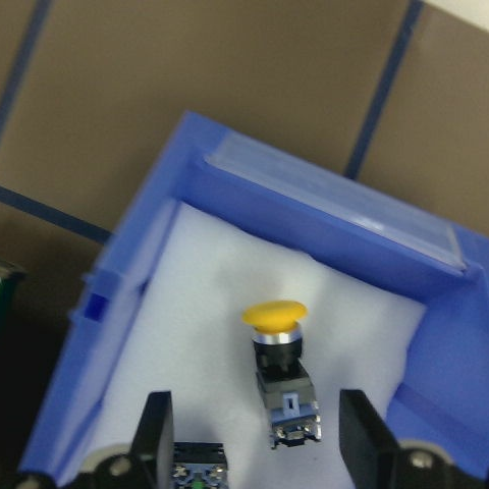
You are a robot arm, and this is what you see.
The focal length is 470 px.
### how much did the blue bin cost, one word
Unknown

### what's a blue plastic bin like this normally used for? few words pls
storing and carrying parts

### Teleop check — nudging the hand 20 cm forward, would it still be short of the yellow button @ (x=276, y=355)? Reply YES or NO.
NO

### Tell me the sideways offset of the yellow button @ (x=276, y=355) relative to the end effector. Use a full sentence.
The left/right displacement of the yellow button @ (x=276, y=355) relative to the tool tip is 2.0 cm to the right.

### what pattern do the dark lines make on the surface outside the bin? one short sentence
The dark lines divide the brown surface into large tile-like sections.

